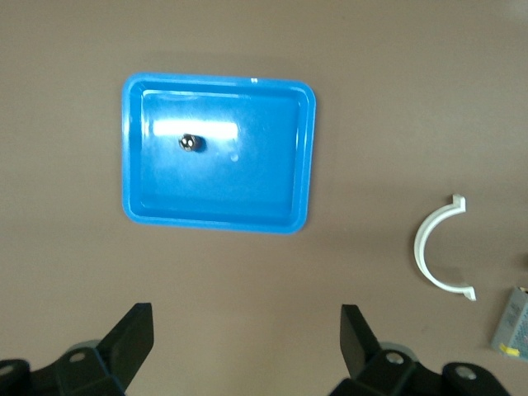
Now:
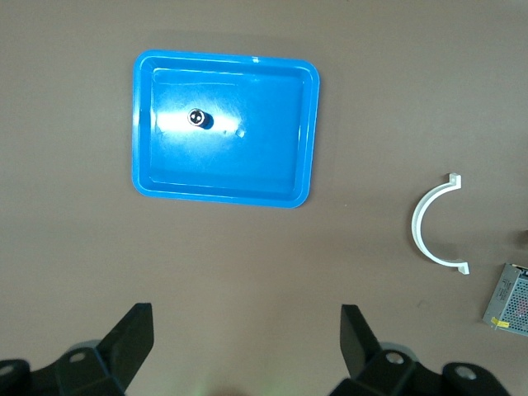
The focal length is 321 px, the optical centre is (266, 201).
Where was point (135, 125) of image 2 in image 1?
[125, 150]
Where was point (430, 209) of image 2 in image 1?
[433, 233]
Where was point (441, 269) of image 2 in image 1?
[447, 294]
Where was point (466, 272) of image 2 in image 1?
[472, 297]
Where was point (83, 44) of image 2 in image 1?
[71, 67]
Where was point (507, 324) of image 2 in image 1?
[517, 351]
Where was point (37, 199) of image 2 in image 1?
[25, 226]
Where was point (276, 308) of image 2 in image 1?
[275, 336]
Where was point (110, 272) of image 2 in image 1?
[101, 301]
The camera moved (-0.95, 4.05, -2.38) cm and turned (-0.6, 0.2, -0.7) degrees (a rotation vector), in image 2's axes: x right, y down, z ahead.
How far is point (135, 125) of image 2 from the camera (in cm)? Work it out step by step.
Same point in image 1: (125, 150)
Lens distortion: small
With the camera's turn undone = (125, 150) rotated by (0.6, -0.2, 0.7) degrees = (124, 145)
Disparity in y = 145 - 125 = 20 px
Pixels from centre = 145 - 201 = -56 px
Depth = (focal length × move down - pixels from centre × move ahead) / disparity = (321 × 4.05 - (-56) × (-2.38)) / 20 = (1300.05 - 133.28) / 20 = 1166.77 / 20 = 58.3 cm
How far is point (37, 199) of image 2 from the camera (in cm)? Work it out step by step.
Same point in image 1: (25, 226)
Lens distortion: small
With the camera's turn undone = (25, 226) rotated by (0.6, -0.2, 0.7) degrees = (23, 220)
Disparity in y = 220 - 199 = 21 px
Pixels from centre = 220 - 201 = 19 px
Depth = (focal length × move down - pixels from centre × move ahead) / disparity = (321 × 4.05 - 19 × (-2.38)) / 21 = (1300.05 - (-45.22)) / 21 = 1345.27 / 21 = 64.1 cm
